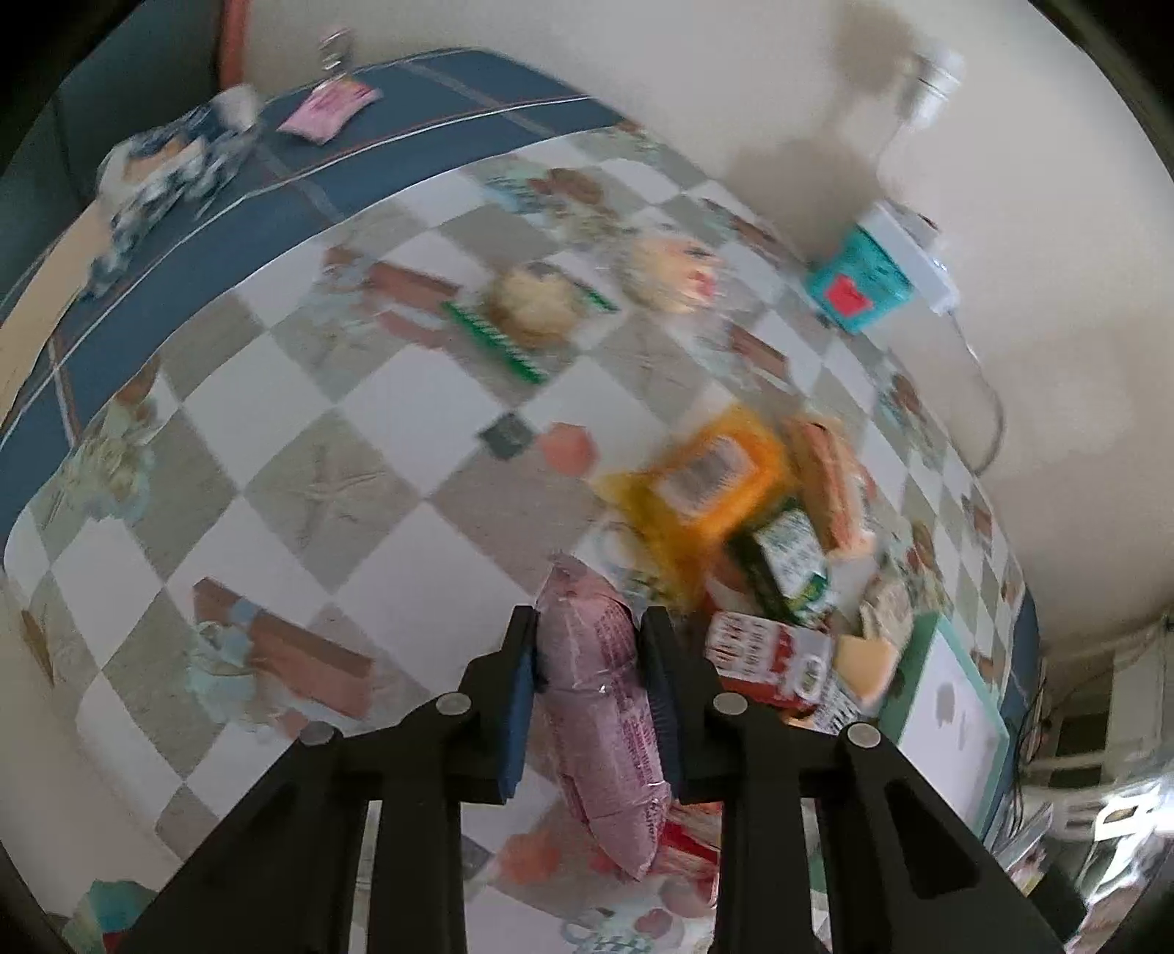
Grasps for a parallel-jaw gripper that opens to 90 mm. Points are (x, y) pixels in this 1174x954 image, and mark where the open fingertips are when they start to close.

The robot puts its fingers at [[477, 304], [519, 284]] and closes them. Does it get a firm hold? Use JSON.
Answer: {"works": false, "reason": "too_narrow"}

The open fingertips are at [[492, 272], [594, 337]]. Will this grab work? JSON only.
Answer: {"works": true}

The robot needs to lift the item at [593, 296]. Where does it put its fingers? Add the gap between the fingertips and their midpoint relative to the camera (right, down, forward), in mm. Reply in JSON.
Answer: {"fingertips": [[473, 291], [595, 336]], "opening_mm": 75, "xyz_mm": [-28, -108, 238]}

